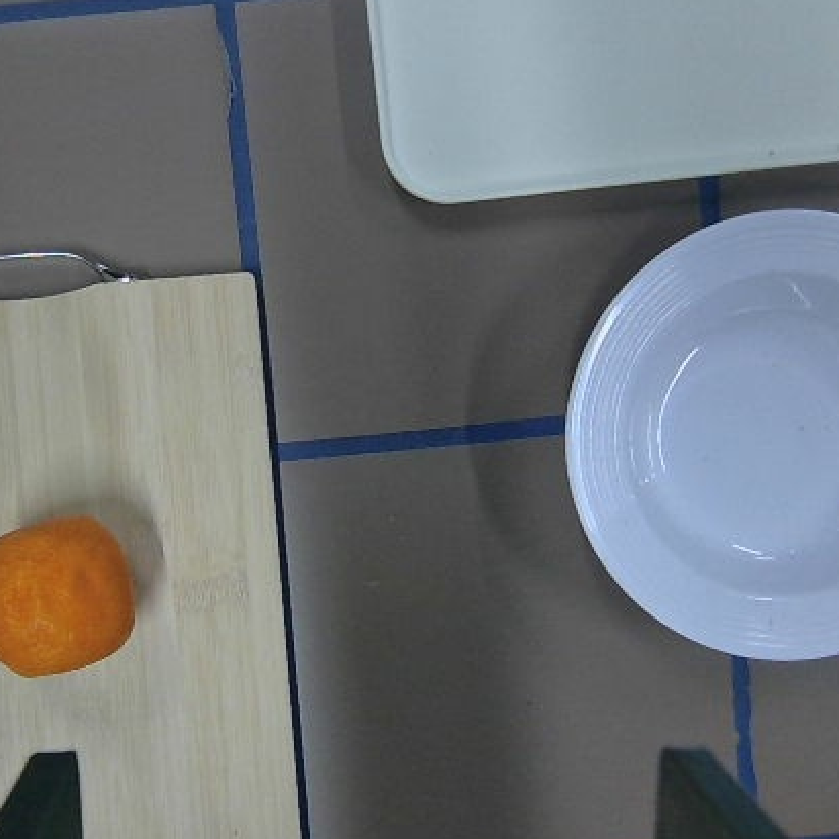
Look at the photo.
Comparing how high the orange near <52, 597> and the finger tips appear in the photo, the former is higher.
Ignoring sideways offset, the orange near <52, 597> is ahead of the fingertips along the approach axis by 27 centimetres.
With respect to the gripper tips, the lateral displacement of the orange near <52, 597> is 12 centimetres left.
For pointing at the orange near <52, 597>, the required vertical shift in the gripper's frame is down.
